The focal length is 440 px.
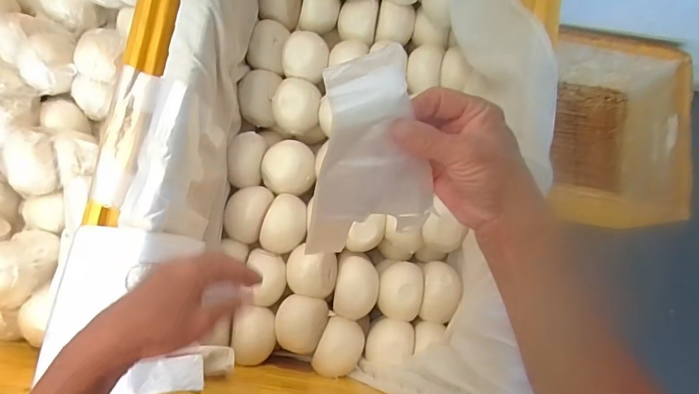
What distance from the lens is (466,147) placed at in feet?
0.936

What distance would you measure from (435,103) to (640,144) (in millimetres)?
1252

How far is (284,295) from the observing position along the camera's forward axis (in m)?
0.661

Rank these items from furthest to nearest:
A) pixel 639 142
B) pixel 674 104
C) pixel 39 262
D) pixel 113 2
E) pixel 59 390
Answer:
1. pixel 639 142
2. pixel 674 104
3. pixel 113 2
4. pixel 39 262
5. pixel 59 390

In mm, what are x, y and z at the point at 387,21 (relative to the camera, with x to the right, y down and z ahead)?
(64, -292, 729)

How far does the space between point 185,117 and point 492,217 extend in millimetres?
377

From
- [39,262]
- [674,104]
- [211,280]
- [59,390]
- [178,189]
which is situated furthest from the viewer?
[674,104]

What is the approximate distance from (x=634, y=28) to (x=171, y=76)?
1225mm

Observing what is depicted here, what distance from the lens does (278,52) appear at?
2.327ft

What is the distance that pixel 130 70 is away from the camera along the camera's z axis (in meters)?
0.525

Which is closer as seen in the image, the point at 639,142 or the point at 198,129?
the point at 198,129

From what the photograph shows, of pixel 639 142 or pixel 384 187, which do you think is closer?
pixel 384 187

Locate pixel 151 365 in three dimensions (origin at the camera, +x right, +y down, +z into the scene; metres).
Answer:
(-0.206, 0.175, 0.455)

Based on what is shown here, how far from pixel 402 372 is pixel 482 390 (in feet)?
0.416

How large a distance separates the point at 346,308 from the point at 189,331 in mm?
357

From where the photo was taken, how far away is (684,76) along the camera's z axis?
114.4cm

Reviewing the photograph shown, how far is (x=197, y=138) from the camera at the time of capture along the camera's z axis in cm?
53.3

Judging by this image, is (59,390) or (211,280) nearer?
(59,390)

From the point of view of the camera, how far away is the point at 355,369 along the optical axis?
63.9 cm

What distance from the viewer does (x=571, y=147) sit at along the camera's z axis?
1.353m

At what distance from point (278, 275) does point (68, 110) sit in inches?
16.47

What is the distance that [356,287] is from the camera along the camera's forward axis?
645mm

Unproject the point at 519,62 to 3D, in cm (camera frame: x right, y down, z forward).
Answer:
(21.7, -17.2, 55.8)
